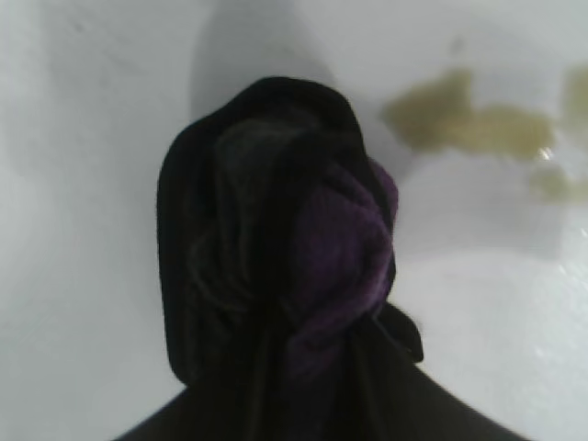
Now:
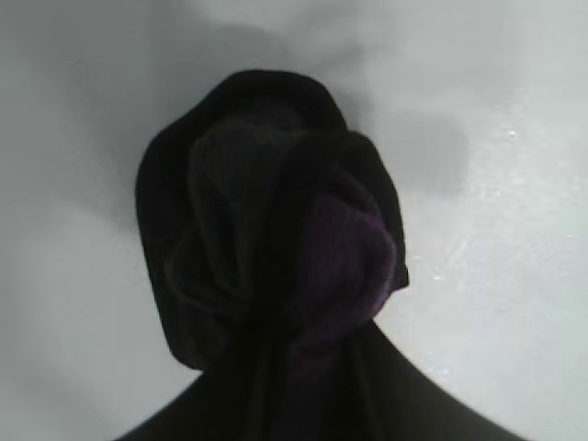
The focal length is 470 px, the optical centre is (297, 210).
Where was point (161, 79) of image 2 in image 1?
out of view
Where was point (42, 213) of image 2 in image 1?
[445, 266]
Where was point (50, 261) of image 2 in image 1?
[421, 320]
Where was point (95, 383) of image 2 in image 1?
out of view
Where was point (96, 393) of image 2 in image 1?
out of view
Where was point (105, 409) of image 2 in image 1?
out of view
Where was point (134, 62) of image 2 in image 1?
out of view
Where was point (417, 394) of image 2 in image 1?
on the gripper
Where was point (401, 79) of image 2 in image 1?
out of view
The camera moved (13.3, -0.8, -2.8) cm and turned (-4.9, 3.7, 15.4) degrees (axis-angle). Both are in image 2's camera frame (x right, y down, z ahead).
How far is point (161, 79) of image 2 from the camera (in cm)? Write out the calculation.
In image 1: out of view, so can't triangulate
Depth ~ 15.6 cm
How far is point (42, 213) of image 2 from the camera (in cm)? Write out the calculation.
In image 1: (445, 266)
Lens distortion: small
With the camera's turn undone = (445, 266) rotated by (4.9, -3.7, -15.4) degrees = (416, 189)
Shift in x = 416 - 42 = 374 px
Pixels from centre = 416 - 297 = 119 px
Depth = (focal length * move right - pixels from centre * move ahead) / shift = (470 * 13.3 - 119 * (-2.8)) / 374 = (6251 - (-333.2)) / 374 = 6584.2 / 374 = 17.6 cm
